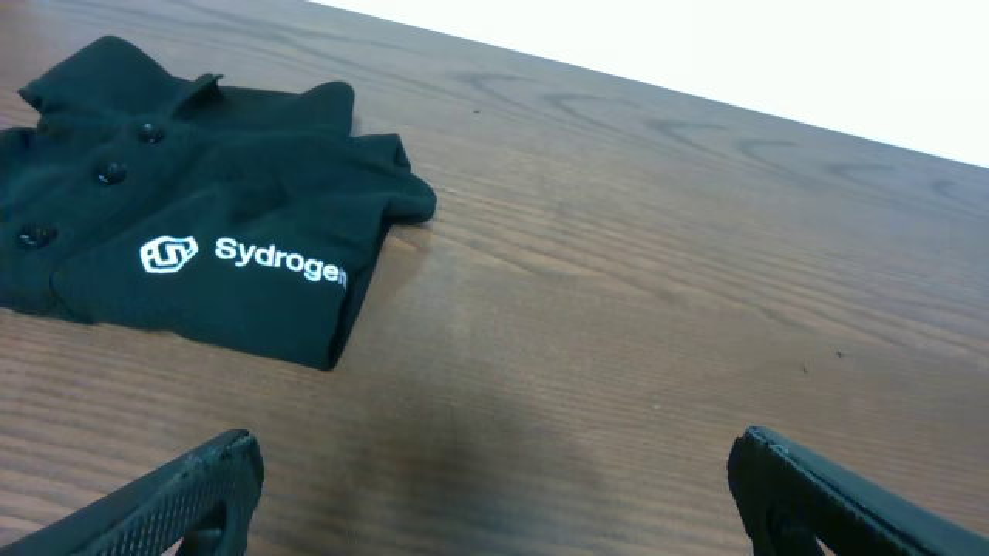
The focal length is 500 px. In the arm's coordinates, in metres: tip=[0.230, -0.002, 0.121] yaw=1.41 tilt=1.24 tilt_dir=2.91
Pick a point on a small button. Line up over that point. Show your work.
Small button: at (36, 237)
Going straight down, the gripper lands: below the image
Error right in the image ≈ -0.180 m
Error up in the image ≈ 0.116 m
Image right, in the arm's axes = (cos(yaw), sin(yaw)) = (cos(1.41), sin(1.41)) = (0.160, 0.987)
Image up, in the arm's axes = (-sin(yaw), cos(yaw)) = (-0.987, 0.160)
Move = error right * image right + error up * image up = -0.180 * (0.160, 0.987) + 0.116 * (-0.987, 0.160) = (-0.143, -0.159) m
Goal = tip + move = (0.230, -0.002) + (-0.143, -0.159) = (0.087, -0.161) m
Distance to move = sqrt((-0.143)^2 + (-0.159)^2) = 0.214 m
Lined up before moving (within 0.02 m)? 0.214 >= 0.02, so no
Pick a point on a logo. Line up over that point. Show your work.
Logo: at (170, 252)
Going straight down, the gripper lands: below the image
Error right in the image ≈ -0.129 m
Error up in the image ≈ 0.120 m
Image right, in the arm's axes = (cos(yaw), sin(yaw)) = (cos(1.41), sin(1.41)) = (0.160, 0.987)
Image up, in the arm's axes = (-sin(yaw), cos(yaw)) = (-0.987, 0.160)
Move = error right * image right + error up * image up = -0.129 * (0.160, 0.987) + 0.120 * (-0.987, 0.160) = (-0.139, -0.108) m
Goal = tip + move = (0.230, -0.002) + (-0.139, -0.108) = (0.091, -0.110) m
Distance to move = sqrt((-0.139)^2 + (-0.108)^2) = 0.176 m
Lined up before moving (within 0.02 m)? 0.176 >= 0.02, so no
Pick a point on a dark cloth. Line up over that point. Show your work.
Dark cloth: at (170, 172)
Going straight down, the gripper lands: below the image
Error right in the image ≈ -0.153 m
Error up in the image ≈ 0.176 m
Image right, in the arm's axes = (cos(yaw), sin(yaw)) = (cos(1.41), sin(1.41)) = (0.160, 0.987)
Image up, in the arm's axes = (-sin(yaw), cos(yaw)) = (-0.987, 0.160)
Move = error right * image right + error up * image up = -0.153 * (0.160, 0.987) + 0.176 * (-0.987, 0.160) = (-0.198, -0.123) m
Goal = tip + move = (0.230, -0.002) + (-0.198, -0.123) = (0.032, -0.125) m
Distance to move = sqrt((-0.198)^2 + (-0.123)^2) = 0.233 m
Lined up before moving (within 0.02 m)? 0.233 >= 0.02, so no
